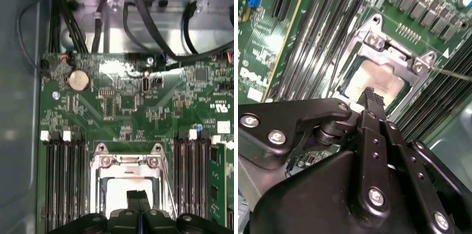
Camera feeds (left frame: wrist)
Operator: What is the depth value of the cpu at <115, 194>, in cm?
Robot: about 18.0 cm
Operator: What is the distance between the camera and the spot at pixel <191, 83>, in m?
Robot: about 0.193 m
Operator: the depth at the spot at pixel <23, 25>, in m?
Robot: about 0.169 m
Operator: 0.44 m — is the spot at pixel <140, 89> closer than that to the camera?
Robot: yes
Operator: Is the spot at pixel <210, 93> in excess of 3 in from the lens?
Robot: yes
